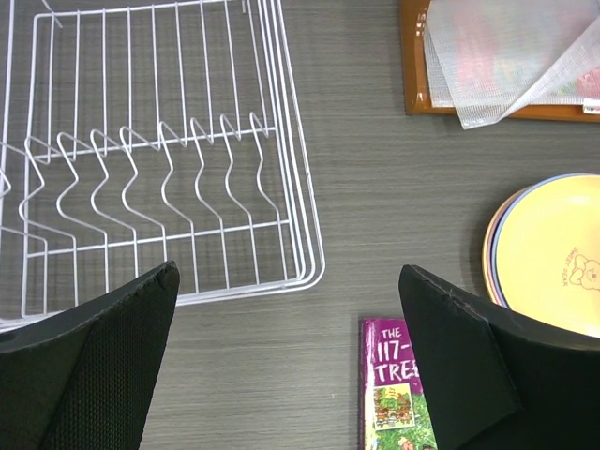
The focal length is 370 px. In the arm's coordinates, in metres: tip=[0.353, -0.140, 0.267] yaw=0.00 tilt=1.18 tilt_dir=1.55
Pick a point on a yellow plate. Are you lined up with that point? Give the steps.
Yellow plate: at (548, 243)
Where the gripper would land if lowered straight down: (283, 314)
Error right in the picture ≈ 0.291 m
Error up in the picture ≈ 0.075 m
Picture right, in the arm's axes = (cos(yaw), sin(yaw)) = (cos(0.00), sin(0.00)) = (1.000, 0.000)
Picture up, in the arm's axes = (-sin(yaw), cos(yaw)) = (0.000, 1.000)
Move = error right × picture right + error up × picture up = 0.291 × (1.000, 0.000) + 0.075 × (0.000, 1.000) = (0.291, 0.075) m
Target = tip + move = (0.353, -0.140) + (0.291, 0.075) = (0.644, -0.065) m
Length of the move = √(0.291² + 0.075²) = 0.301 m
Lined up (within 0.02 m)? 0.301 ≥ 0.02, so no
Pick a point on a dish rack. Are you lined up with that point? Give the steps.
Dish rack: at (155, 145)
Where the gripper would land if lowered straight down: (283, 314)
Error right in the picture ≈ -0.152 m
Error up in the picture ≈ 0.189 m
Picture right, in the arm's axes = (cos(yaw), sin(yaw)) = (cos(0.00), sin(0.00)) = (1.000, 0.000)
Picture up, in the arm's axes = (-sin(yaw), cos(yaw)) = (0.000, 1.000)
Move = error right × picture right + error up × picture up = -0.152 × (1.000, 0.000) + 0.189 × (0.000, 1.000) = (-0.152, 0.189) m
Target = tip + move = (0.353, -0.140) + (-0.152, 0.189) = (0.201, 0.049) m
Length of the move = √((-0.152)² + 0.189²) = 0.243 m
Lined up (within 0.02 m)? 0.243 ≥ 0.02, so no
